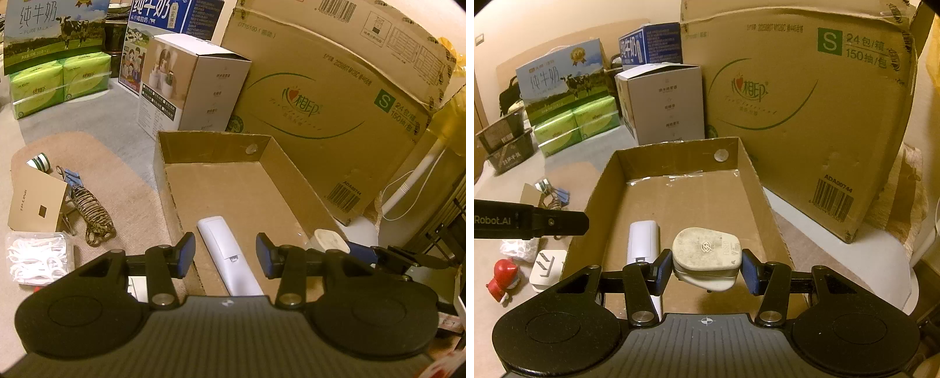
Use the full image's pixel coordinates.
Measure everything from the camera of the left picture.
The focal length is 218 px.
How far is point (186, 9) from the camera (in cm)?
30.4
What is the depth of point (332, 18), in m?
0.235
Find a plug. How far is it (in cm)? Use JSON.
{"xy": [331, 241], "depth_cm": 20.0}
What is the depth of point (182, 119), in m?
0.319
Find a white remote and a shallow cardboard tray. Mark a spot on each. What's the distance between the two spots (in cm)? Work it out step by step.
White remote: pixel (227, 253), depth: about 25.0 cm
Shallow cardboard tray: pixel (280, 163), depth: about 37.8 cm
Offset across the image: about 15.2 cm
Depth offset = 37.8 - 25.0 = 12.8 cm
Total distance = sqrt(offset across the image^2 + depth offset^2) = sqrt(15.2^2 + 12.8^2) = 19.9 cm
